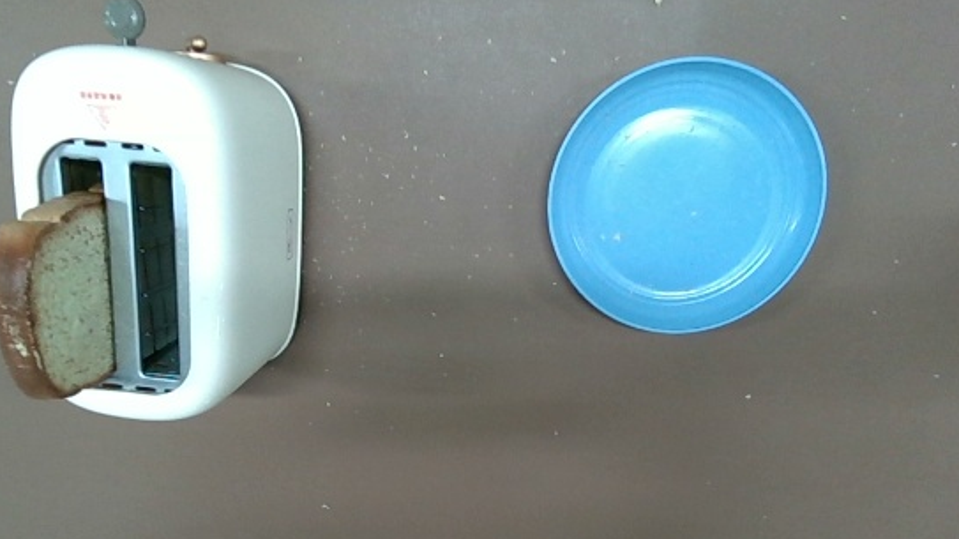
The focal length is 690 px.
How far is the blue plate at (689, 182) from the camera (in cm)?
49.4
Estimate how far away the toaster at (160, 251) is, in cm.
40.0
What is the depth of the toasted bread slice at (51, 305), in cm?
36.5
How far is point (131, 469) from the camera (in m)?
0.628
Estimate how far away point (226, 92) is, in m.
0.398
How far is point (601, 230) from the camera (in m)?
0.524
